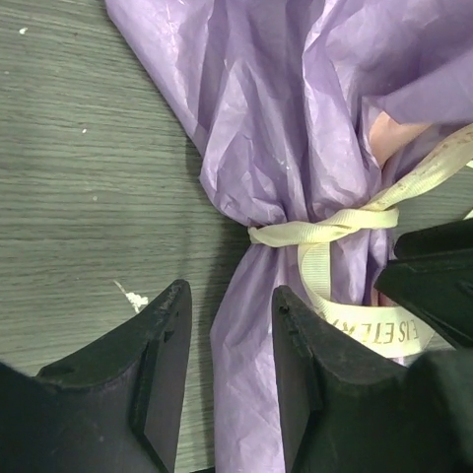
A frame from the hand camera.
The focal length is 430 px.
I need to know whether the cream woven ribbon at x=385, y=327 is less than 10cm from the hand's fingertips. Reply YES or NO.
YES
